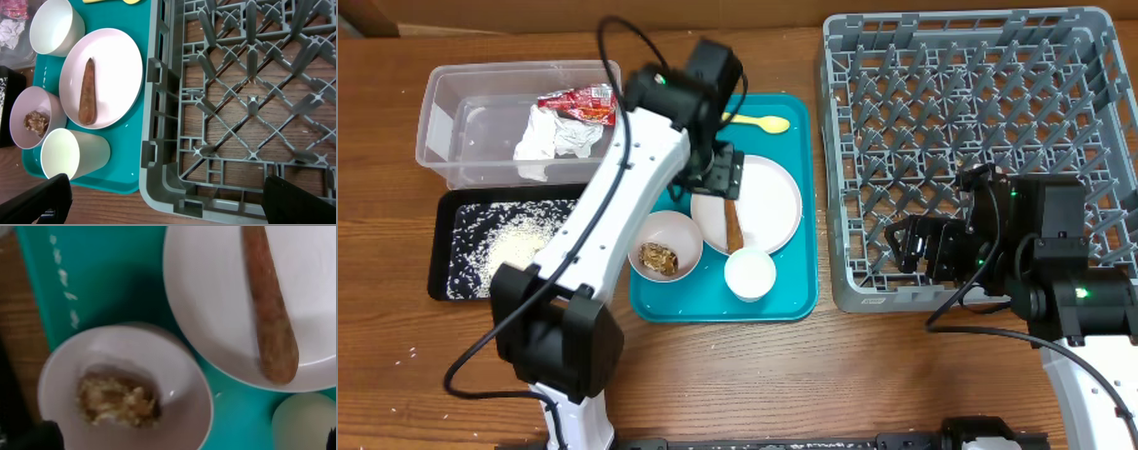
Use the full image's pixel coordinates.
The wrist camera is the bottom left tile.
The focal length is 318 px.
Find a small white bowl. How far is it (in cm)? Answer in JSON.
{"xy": [127, 398], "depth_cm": 24.5}
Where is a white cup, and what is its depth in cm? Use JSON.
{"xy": [311, 441], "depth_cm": 19.7}
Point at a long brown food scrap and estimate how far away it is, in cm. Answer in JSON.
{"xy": [267, 296], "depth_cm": 21.6}
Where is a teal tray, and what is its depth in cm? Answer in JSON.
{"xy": [107, 266], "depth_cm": 23.4}
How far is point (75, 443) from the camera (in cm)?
23.5
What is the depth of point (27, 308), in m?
0.250
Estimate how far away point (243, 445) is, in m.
0.280
